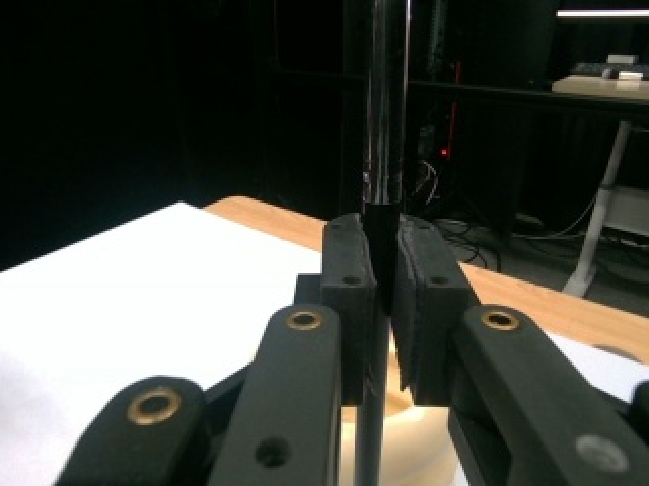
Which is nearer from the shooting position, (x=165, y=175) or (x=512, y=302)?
(x=512, y=302)

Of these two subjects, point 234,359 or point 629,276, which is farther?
point 629,276

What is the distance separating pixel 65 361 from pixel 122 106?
1.020 m

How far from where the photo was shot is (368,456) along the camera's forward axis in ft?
0.369

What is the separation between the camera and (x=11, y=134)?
1.020m

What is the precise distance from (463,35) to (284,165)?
932mm

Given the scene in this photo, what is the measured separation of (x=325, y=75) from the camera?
1274 millimetres

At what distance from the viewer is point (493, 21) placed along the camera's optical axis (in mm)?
1588

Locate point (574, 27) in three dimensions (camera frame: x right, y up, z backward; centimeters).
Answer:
(81.5, 70.3, -139.1)

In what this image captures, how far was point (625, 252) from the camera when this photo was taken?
5.914ft

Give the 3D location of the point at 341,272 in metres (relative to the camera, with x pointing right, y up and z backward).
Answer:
(0.003, -0.005, -0.082)

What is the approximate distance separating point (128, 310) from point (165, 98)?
1.035 m

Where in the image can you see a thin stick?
[384, 112]

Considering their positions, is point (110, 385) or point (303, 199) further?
point (303, 199)

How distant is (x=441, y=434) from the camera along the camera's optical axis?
174 millimetres

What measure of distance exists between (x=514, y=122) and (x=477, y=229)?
571 mm

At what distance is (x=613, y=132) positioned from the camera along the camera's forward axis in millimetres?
1525

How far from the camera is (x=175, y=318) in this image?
398 mm
